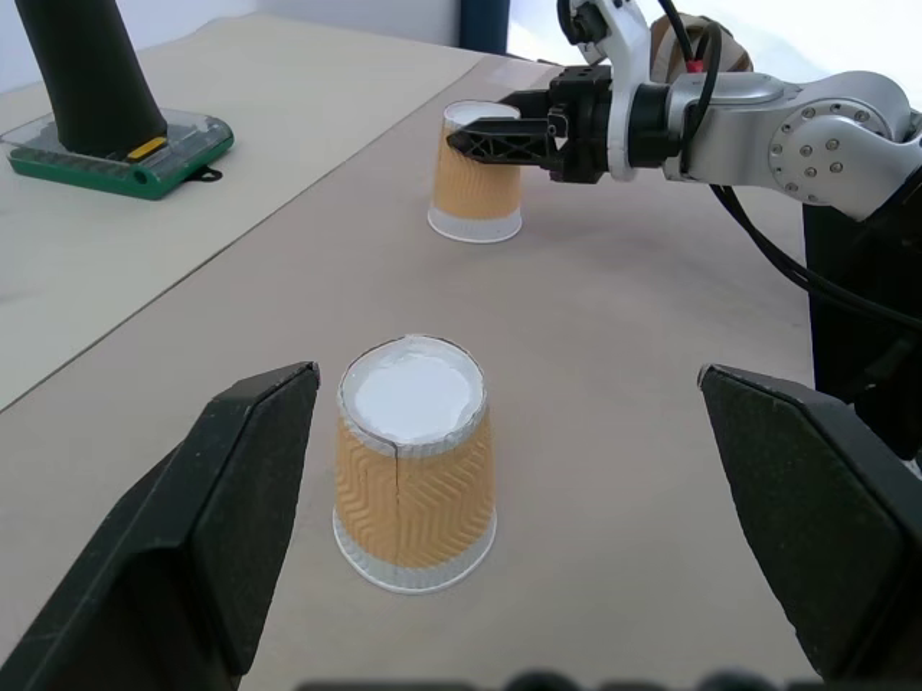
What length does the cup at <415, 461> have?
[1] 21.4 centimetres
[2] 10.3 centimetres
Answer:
2
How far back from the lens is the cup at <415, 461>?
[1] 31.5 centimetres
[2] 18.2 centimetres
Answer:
2
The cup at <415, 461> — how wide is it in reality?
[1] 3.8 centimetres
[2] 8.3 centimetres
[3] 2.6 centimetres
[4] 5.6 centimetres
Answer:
4
